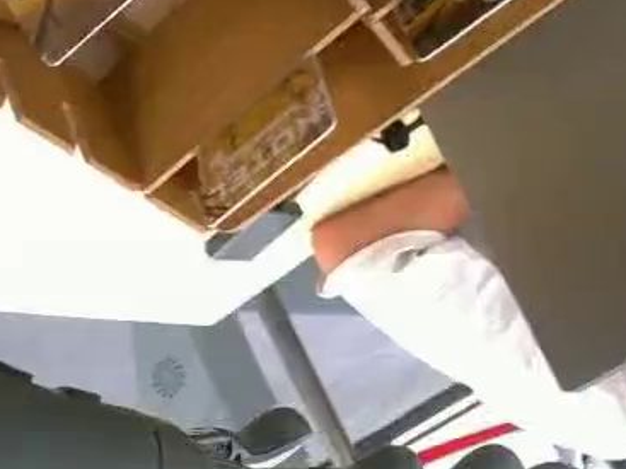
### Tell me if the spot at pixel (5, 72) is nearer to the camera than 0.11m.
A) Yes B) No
B

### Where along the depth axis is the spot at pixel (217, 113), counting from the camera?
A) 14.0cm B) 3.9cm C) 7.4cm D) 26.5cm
D

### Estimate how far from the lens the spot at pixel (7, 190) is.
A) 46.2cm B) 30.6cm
A

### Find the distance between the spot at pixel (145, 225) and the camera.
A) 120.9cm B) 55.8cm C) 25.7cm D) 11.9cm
B

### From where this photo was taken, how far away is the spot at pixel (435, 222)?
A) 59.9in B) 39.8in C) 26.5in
C

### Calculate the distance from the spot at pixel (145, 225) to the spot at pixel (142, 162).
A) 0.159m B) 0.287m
B

